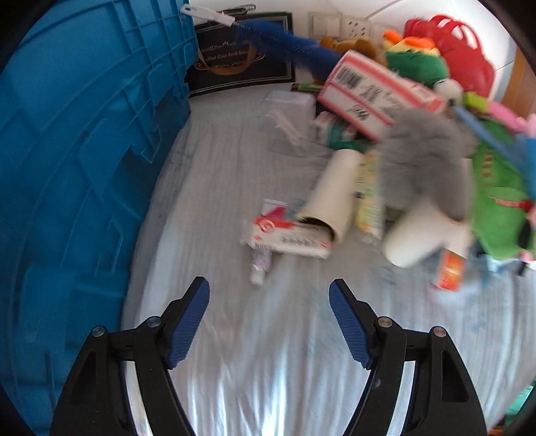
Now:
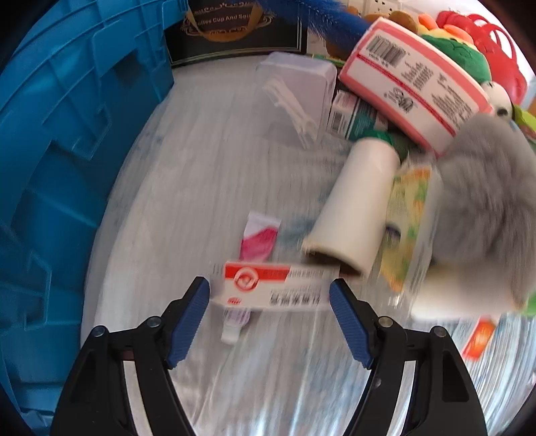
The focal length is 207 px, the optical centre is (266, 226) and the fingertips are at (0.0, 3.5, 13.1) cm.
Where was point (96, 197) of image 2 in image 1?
[141, 199]
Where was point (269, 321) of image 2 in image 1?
[285, 266]
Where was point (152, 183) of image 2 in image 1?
[190, 186]
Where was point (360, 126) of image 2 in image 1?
[335, 135]
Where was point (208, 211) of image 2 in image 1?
[235, 201]
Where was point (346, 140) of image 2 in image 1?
[328, 147]
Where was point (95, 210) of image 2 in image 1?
[142, 208]
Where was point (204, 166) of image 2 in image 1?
[228, 172]
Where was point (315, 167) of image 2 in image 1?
[307, 168]
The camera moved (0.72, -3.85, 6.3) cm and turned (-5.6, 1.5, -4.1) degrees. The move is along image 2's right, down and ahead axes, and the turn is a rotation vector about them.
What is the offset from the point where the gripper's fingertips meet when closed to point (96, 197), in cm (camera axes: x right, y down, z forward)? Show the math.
Same point in image 1: (141, 199)
Lens distortion: too large to triangulate
Depth by eye: about 14.4 cm
Right of the camera: about -16.1 cm
Down from the camera: about -2.8 cm
From the fingertips = (right, down, depth) - fingertips = (-16.1, -2.8, 14.4) - (0.0, 3.5, 13.1) = (-16.1, -6.3, 1.3) cm
Between the fingers? no
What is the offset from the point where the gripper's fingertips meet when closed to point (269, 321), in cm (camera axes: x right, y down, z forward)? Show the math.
Same point in image 1: (285, 266)
Lens distortion: too large to triangulate
Depth by eye: about 11.6 cm
Right of the camera: about 0.2 cm
Down from the camera: about 5.7 cm
From the fingertips = (right, down, depth) - fingertips = (0.2, 5.7, 11.6) - (0.0, 3.5, 13.1) = (0.2, 2.2, -1.5) cm
Between the fingers? maybe
